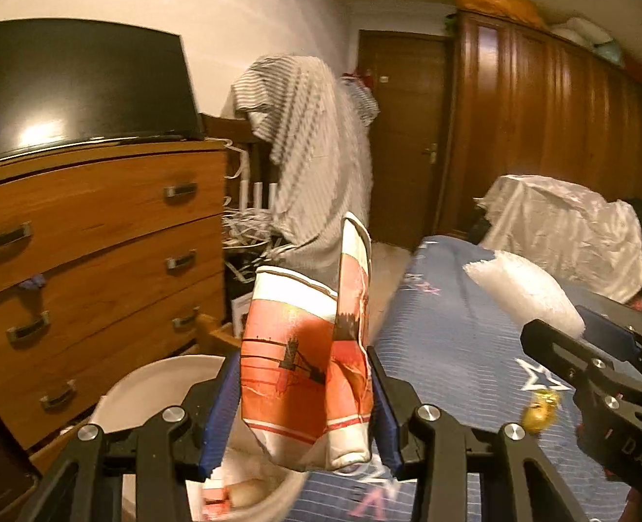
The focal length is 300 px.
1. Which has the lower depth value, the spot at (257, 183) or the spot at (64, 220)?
the spot at (64, 220)
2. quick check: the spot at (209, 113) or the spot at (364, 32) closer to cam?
the spot at (209, 113)
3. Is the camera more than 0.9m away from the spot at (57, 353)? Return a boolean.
false
